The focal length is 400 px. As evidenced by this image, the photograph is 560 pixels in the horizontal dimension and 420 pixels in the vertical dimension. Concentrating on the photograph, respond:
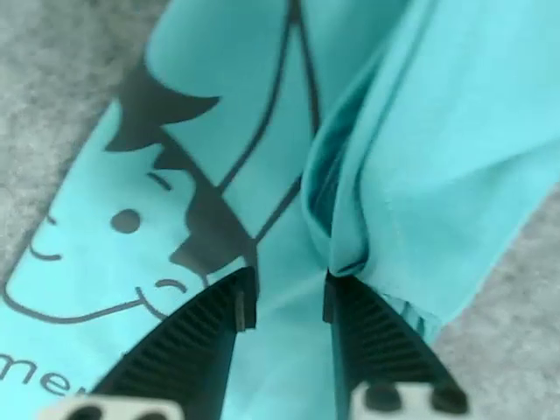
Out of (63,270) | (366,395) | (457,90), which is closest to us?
(366,395)

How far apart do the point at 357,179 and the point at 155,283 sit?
0.284ft

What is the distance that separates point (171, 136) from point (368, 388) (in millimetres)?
94

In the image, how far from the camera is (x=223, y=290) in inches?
4.67

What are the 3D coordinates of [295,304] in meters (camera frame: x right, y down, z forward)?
(0.008, 0.035, 0.142)

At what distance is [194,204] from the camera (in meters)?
0.142

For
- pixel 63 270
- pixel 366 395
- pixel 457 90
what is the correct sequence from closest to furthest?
pixel 366 395, pixel 457 90, pixel 63 270

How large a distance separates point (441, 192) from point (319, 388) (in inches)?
3.71

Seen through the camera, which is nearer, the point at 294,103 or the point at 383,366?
the point at 383,366

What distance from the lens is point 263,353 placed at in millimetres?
154

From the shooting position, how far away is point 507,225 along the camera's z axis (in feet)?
0.386

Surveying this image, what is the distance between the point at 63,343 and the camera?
168mm

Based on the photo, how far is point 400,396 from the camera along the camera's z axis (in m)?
0.076

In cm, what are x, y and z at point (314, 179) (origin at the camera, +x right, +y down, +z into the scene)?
(1.3, -0.9, 12.6)

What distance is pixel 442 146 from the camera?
115 millimetres

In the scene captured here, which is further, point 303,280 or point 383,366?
point 303,280

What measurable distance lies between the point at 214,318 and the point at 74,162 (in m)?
0.076

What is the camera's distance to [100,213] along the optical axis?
0.145m

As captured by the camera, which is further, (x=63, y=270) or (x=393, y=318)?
(x=63, y=270)

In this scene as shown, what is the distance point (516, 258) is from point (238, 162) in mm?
93

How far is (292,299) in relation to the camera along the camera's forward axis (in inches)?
5.57

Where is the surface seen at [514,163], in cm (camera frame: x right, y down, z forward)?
(6.7, -1.2, 11.1)

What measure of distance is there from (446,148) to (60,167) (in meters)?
0.126
